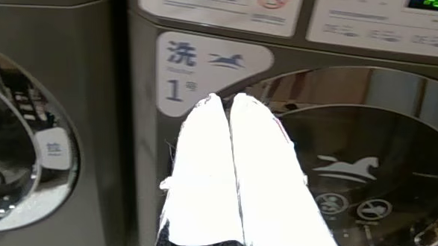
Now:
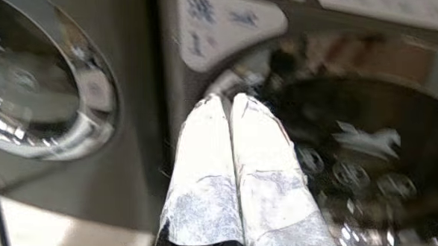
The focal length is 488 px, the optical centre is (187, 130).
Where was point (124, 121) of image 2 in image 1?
[84, 177]
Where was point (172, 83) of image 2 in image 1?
[141, 132]
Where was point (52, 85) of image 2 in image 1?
[1, 149]
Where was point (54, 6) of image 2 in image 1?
[8, 63]
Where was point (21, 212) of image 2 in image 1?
out of view
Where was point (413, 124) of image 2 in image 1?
[390, 147]
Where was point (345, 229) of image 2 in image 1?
out of view
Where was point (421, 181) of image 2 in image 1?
[395, 201]
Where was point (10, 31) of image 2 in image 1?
out of view
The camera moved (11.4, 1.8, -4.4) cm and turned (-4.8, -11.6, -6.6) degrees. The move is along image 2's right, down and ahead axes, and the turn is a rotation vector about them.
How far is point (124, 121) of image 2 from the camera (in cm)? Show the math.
Match in image 1: (84, 177)
Lens distortion: small
With the camera's turn undone = (84, 177) rotated by (4.8, 11.6, 6.6) degrees = (182, 129)
Parallax in x = 182 − 124 = 58 px
Pixels from centre = 182 − 187 = -5 px
Depth = (focal length × move right − pixels from centre × move ahead) / parallax = (488 × 11.4 − (-5) × (-4.4)) / 58 = (5563.2 − 22) / 58 = 5541.2 / 58 = 95.5 cm
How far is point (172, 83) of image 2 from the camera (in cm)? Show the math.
Match in image 1: (141, 132)
Lens distortion: small
With the camera's turn undone = (141, 132) rotated by (4.8, 11.6, 6.6) degrees = (242, 91)
Parallax in x = 242 − 172 = 70 px
Pixels from centre = 242 − 187 = 55 px
Depth = (focal length × move right − pixels from centre × move ahead) / parallax = (488 × 11.4 − 55 × (-4.4)) / 70 = (5563.2 − (-242)) / 70 = 5805.2 / 70 = 82.9 cm
